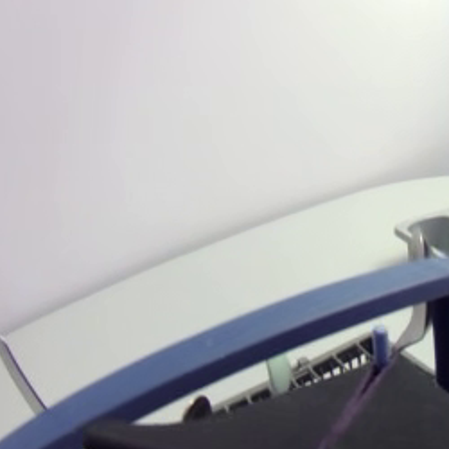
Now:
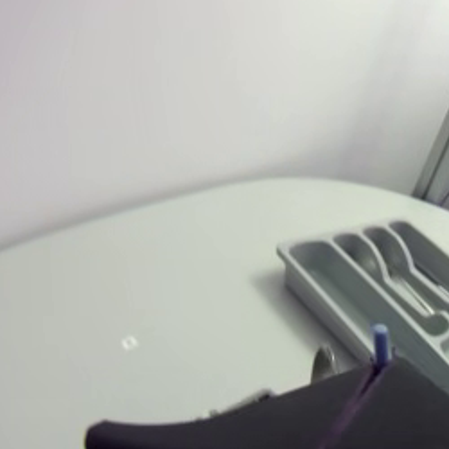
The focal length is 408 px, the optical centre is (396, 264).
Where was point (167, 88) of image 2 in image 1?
[257, 109]
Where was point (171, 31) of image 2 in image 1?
[245, 55]
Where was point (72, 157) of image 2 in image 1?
[175, 186]
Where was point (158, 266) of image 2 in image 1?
[277, 271]
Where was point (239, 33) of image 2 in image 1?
[313, 45]
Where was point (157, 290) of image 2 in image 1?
[275, 290]
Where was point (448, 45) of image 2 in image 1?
out of view
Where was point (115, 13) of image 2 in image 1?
[185, 48]
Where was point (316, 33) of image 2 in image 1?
[390, 32]
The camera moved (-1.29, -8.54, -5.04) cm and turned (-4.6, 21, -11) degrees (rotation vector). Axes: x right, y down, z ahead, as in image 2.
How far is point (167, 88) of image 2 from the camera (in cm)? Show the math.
In image 1: (257, 109)
Lens distortion: too large to triangulate
Depth ≈ 53.6 cm
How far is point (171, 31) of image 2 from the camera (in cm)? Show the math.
In image 1: (245, 55)
Lens distortion: too large to triangulate
Depth ≈ 47.6 cm
